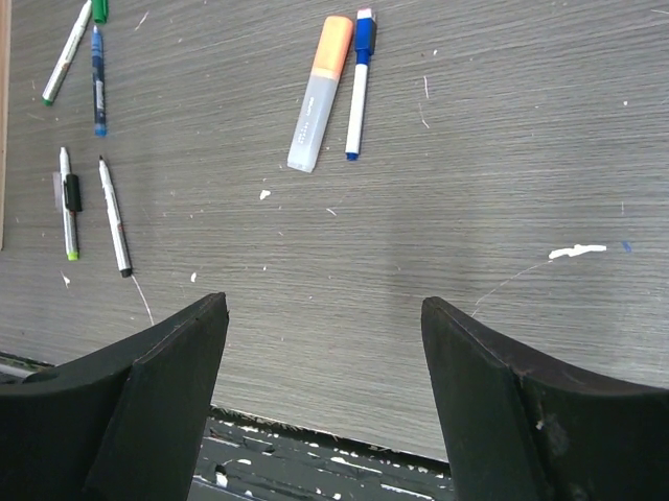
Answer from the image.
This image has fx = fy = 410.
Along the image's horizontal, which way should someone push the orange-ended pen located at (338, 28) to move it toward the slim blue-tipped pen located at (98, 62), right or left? left
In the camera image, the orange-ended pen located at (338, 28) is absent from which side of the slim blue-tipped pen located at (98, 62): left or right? left
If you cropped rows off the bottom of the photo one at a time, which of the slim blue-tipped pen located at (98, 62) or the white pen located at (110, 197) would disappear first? the white pen
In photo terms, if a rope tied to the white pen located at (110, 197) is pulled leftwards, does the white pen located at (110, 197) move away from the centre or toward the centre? away from the centre
